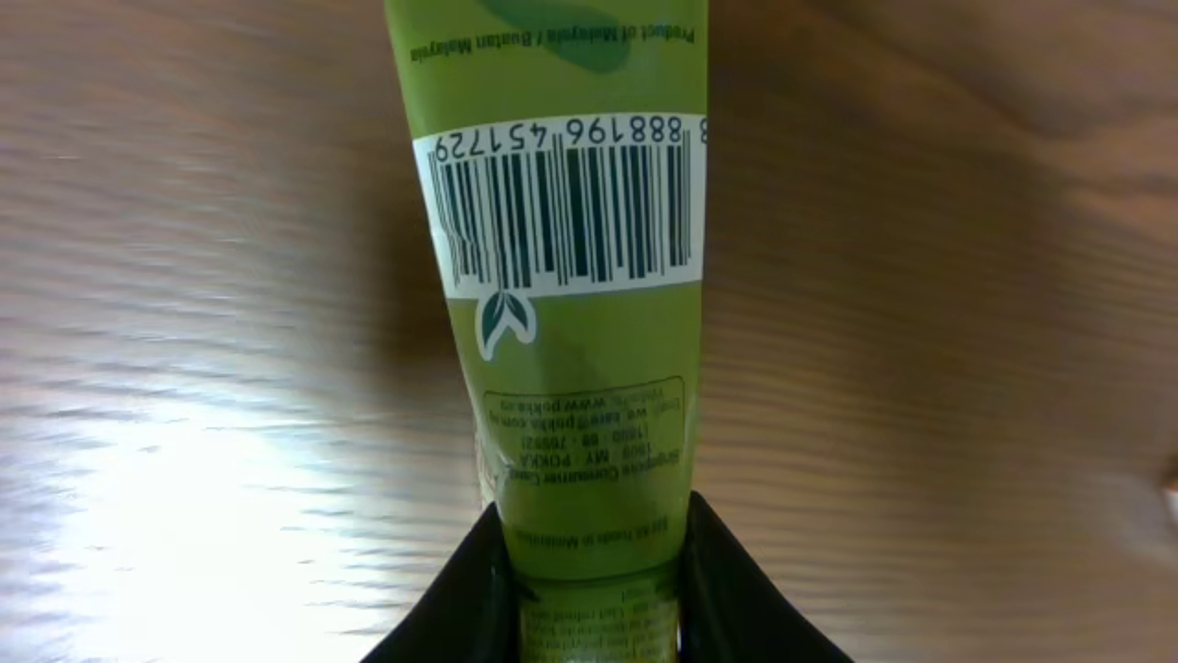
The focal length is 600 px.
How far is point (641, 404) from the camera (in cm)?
7.2
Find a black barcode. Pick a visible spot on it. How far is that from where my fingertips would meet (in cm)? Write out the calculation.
Where the fingertips would meet: pixel (582, 548), depth ≈ 9.5 cm
Black barcode: pixel (562, 214), depth ≈ 6.7 cm
Forward = object depth − fingertip depth = 6.7 − 9.5 = -2.8 cm
Right of the fingertips ≈ -0.2 cm
Down from the fingertips ≈ -4.8 cm
Total distance = √(forward² + right² + down²) = √((-2.8)² + (-0.2)² + (-4.8)²) = 5.6 cm
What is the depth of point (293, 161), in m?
0.11
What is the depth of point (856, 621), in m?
0.18
